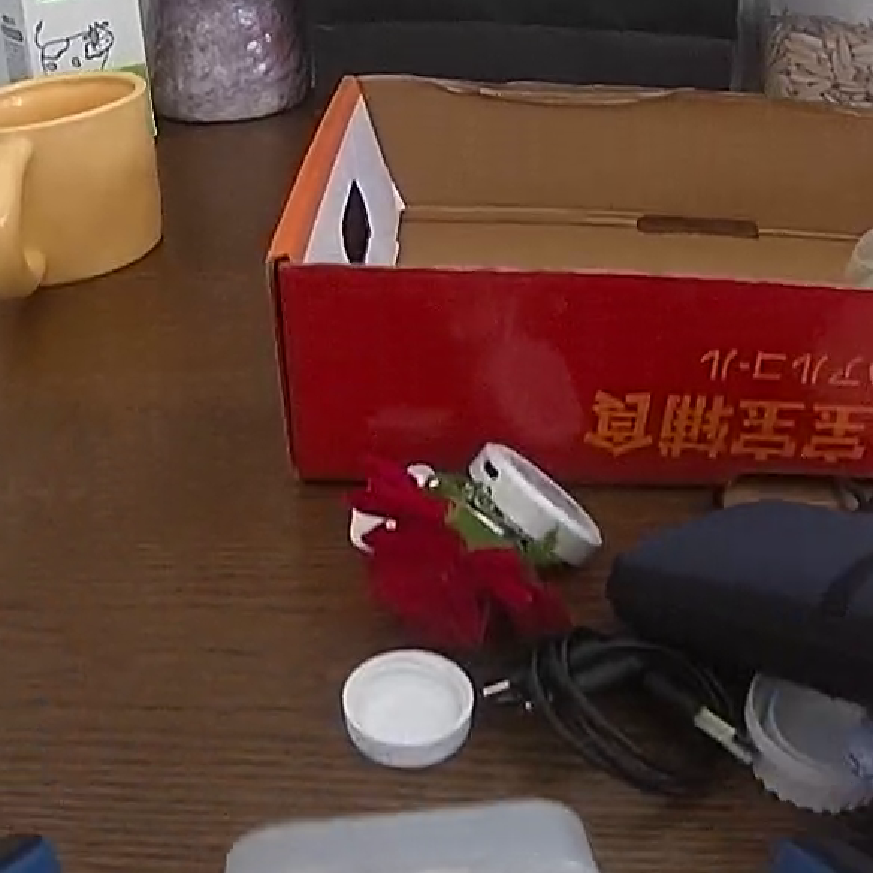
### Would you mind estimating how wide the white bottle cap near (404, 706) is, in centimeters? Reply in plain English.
The span of the white bottle cap near (404, 706) from edge to edge is 2.9 cm.

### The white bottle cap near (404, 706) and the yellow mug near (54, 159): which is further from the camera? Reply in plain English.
Between the white bottle cap near (404, 706) and the yellow mug near (54, 159), the more distant from the lens is the yellow mug.

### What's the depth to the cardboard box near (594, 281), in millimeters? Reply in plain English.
The camera is separated from the cardboard box near (594, 281) by 286 mm.

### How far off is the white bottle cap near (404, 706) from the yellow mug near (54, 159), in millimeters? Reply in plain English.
The segment joining the yellow mug near (54, 159) and the white bottle cap near (404, 706) has a length of 307 mm.

